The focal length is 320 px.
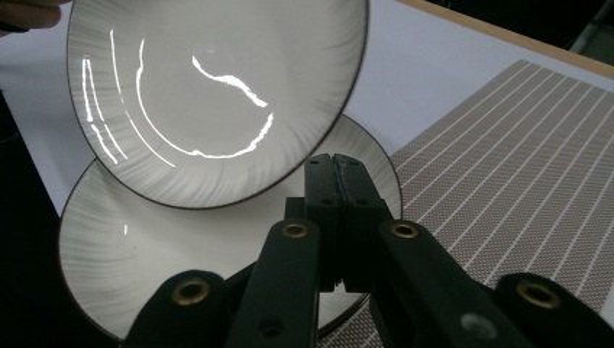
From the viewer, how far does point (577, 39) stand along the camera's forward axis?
1261 millimetres

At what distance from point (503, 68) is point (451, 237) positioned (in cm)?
24.9

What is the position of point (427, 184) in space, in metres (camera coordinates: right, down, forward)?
(0.089, 0.007, 0.229)

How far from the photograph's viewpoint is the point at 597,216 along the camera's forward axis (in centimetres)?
21.2

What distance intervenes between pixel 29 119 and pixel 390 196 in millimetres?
290

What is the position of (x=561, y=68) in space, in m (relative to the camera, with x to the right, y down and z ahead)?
(0.286, -0.119, 0.349)

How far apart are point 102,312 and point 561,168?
31.5 centimetres

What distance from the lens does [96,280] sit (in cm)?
15.6

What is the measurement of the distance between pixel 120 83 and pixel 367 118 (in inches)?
7.51

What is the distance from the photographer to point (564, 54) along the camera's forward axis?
0.414m

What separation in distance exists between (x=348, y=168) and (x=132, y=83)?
0.554ft

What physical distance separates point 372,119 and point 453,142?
0.230 feet

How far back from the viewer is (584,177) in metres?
0.237

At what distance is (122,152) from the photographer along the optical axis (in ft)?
0.625

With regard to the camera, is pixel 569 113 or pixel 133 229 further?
pixel 569 113

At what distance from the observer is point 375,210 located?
0.250 feet

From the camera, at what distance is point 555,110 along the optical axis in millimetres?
294

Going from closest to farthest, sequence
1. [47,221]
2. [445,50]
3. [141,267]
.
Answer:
[141,267] < [47,221] < [445,50]

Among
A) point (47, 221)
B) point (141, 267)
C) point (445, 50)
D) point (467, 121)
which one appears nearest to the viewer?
point (141, 267)

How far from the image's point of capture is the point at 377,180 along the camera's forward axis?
0.625 feet

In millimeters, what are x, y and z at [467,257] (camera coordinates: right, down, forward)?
(98, 50, 191)

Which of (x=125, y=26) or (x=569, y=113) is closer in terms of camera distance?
(x=125, y=26)
